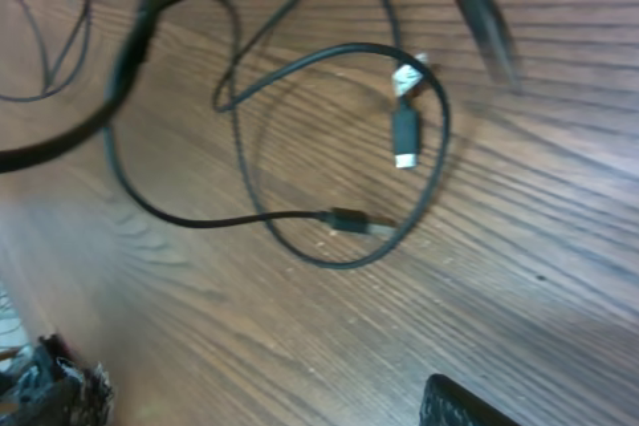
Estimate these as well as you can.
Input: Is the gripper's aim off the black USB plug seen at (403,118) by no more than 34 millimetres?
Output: No.
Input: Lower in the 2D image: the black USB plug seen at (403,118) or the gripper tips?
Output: The gripper tips.
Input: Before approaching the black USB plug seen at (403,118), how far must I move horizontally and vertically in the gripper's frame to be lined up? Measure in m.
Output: 0.064 metres right and 0.037 metres up.
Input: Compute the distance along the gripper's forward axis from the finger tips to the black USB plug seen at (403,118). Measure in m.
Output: About 0.140 metres.
